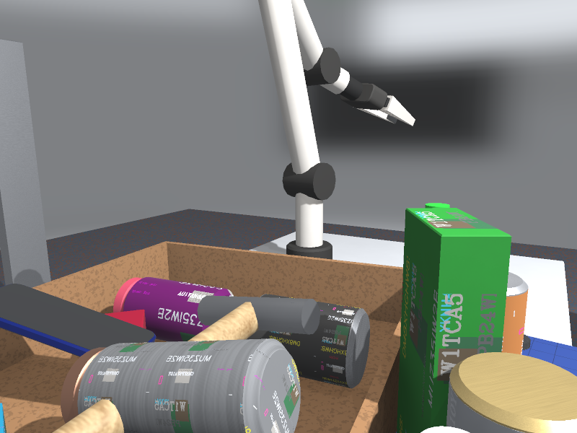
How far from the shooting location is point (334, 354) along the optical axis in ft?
1.263

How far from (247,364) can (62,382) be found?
0.301m

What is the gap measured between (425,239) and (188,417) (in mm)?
166

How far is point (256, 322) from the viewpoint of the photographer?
34.5 centimetres

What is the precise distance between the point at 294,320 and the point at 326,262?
0.254 meters

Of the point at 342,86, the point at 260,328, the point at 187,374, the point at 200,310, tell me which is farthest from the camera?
the point at 342,86

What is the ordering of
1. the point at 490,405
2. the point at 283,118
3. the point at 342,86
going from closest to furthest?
the point at 490,405 → the point at 283,118 → the point at 342,86

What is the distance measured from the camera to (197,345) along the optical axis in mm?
253

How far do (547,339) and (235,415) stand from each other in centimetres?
44.9

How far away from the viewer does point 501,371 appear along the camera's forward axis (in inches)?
8.65

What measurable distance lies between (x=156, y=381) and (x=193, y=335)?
226 millimetres

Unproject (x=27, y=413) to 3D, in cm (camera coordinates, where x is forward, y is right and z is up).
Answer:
(38.0, -22.8, -17.2)

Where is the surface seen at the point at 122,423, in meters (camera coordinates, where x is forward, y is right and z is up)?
(0.244, -0.093, -0.116)

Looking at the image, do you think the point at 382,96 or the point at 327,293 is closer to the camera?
the point at 327,293

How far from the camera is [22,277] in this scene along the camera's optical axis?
6.753 ft

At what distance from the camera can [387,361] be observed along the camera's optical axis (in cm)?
32.2

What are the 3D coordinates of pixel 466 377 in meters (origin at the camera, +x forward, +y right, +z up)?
(0.215, 0.088, -0.079)

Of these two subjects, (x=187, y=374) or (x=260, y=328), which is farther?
(x=260, y=328)

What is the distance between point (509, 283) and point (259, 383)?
0.759 ft

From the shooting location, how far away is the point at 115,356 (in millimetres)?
267

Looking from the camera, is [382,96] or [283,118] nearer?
[283,118]

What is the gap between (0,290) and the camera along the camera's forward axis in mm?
393

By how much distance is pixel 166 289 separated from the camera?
1.614 feet
